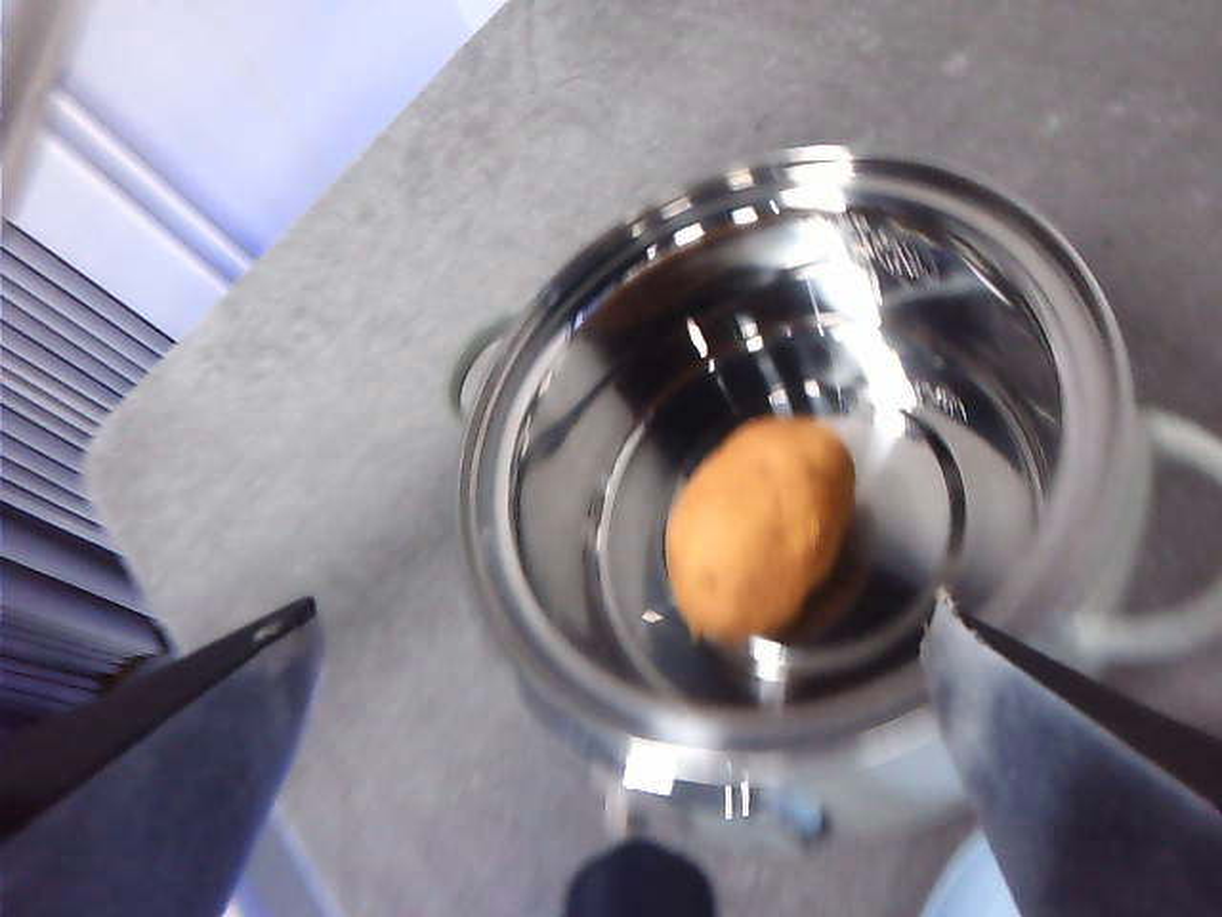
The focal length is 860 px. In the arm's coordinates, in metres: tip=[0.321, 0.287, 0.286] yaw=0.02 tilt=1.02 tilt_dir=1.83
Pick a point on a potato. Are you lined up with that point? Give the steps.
Potato: pixel (758, 526)
Spot straight below the gripper: (857, 885)
Gap right in the image ~ -0.007 m
Gap up in the image ~ 0.104 m
Image right, in the arm's axes = (cos(yaw), sin(yaw)) = (cos(0.02), sin(0.02)) = (1.000, 0.020)
Image up, in the arm's axes = (-sin(yaw), cos(yaw)) = (-0.020, 1.000)
Move = gap right * image right + gap up * image up = -0.007 * (1.000, 0.020) + 0.104 * (-0.020, 1.000) = (-0.009, 0.104) m
New position = tip + move = (0.321, 0.287) + (-0.009, 0.104) = (0.312, 0.391) m
Distance to move = sqrt((-0.009)**2 + 0.104**2) = 0.104 m
Lined up (within 0.02 m)? 0.104 >= 0.02, so no
